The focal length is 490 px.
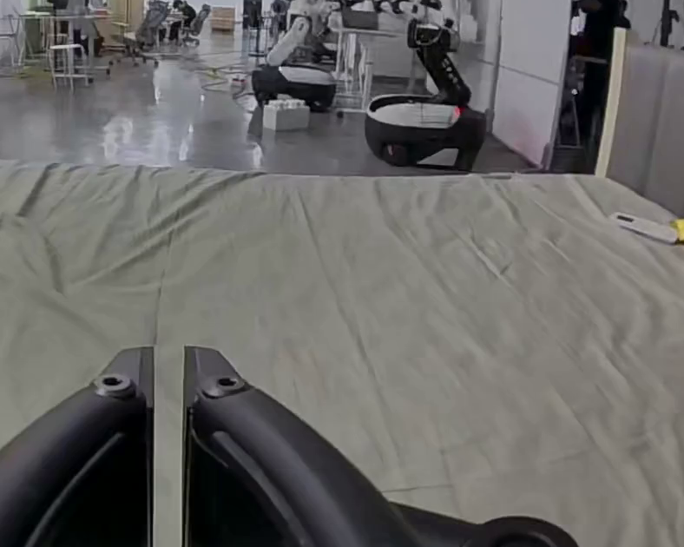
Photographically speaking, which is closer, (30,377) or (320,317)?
(30,377)

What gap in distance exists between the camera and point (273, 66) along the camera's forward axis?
3.79 meters

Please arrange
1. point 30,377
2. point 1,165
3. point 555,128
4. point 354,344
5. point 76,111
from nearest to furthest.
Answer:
1. point 30,377
2. point 354,344
3. point 1,165
4. point 555,128
5. point 76,111

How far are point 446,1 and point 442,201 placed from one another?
77.92 inches

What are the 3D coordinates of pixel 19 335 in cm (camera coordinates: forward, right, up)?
(44.1, -32.3, -8.2)

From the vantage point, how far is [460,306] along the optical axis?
2.152 feet

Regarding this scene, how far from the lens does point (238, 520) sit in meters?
0.08

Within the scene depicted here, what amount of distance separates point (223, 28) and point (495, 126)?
428.0cm

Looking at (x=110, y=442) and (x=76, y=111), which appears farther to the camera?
(x=76, y=111)

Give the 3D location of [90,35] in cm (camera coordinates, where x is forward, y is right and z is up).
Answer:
(487.8, -294.2, 283.7)

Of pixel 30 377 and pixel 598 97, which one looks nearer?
pixel 30 377

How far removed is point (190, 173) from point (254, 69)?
3.20 metres

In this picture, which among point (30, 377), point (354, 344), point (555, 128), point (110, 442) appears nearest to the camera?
point (110, 442)

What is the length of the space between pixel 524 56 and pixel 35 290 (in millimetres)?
3283

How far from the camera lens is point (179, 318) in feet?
1.77

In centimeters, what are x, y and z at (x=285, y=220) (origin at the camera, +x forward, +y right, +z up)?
(82.5, -9.4, 8.7)

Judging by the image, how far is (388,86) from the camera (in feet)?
15.62

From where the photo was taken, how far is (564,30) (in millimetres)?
2475

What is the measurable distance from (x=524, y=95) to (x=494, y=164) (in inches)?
20.16

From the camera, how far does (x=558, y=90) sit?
2.65 m

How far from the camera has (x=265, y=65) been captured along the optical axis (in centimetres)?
379.0

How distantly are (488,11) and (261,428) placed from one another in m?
4.03

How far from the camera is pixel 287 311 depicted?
0.59 metres
